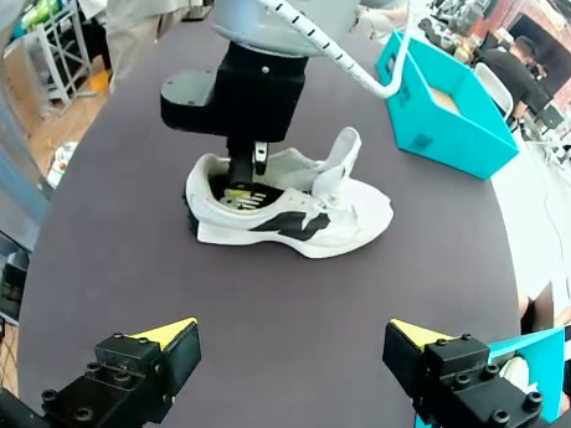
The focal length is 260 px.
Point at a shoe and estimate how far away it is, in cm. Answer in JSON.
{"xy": [307, 206], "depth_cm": 29.9}
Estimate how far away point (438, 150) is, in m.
0.488
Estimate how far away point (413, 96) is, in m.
0.445
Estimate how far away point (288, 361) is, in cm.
30.6
